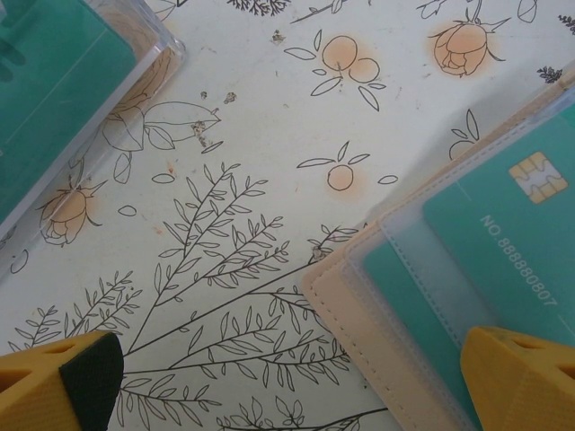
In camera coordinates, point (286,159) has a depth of 0.11 m.
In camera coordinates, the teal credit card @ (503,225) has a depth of 0.09 m.
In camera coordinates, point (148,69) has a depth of 0.12 m.
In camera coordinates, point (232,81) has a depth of 0.12 m.
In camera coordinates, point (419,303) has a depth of 0.10 m.
